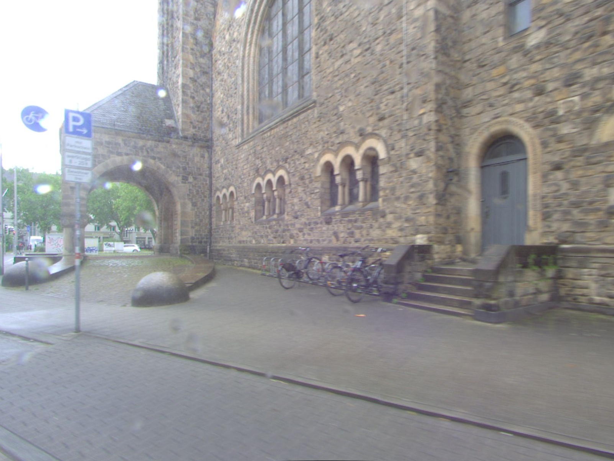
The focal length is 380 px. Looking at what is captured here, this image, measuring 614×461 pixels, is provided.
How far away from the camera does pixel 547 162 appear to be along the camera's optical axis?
293 inches

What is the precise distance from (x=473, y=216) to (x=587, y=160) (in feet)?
8.51

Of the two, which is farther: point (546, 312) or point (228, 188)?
point (228, 188)

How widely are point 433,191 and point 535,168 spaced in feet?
6.91

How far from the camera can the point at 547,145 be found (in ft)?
24.3

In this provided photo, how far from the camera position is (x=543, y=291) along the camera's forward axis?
6.63 meters

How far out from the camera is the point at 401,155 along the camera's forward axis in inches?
373

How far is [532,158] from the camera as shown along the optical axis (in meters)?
7.72

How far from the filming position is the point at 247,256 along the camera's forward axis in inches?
686

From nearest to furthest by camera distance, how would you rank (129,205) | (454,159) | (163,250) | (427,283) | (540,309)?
(540,309), (427,283), (454,159), (163,250), (129,205)

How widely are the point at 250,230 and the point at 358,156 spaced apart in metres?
7.98

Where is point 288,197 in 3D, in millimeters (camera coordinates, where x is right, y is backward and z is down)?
(-683, -14428, -1212)

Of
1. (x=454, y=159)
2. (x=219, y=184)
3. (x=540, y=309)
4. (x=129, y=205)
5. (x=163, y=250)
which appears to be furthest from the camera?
(x=129, y=205)

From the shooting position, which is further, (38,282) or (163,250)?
(163,250)

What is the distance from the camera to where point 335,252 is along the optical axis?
11.6 meters

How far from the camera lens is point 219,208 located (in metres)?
21.7

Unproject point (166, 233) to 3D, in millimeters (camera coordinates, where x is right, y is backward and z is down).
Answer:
(-9308, -25520, 213)

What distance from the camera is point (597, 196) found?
21.9ft

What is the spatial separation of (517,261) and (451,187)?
290 cm

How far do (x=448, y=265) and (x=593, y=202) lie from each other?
10.1 feet

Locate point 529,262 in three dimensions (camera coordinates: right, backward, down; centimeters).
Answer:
(393, -644, 54)

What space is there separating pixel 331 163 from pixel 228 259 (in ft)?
29.9

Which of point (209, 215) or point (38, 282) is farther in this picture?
point (209, 215)
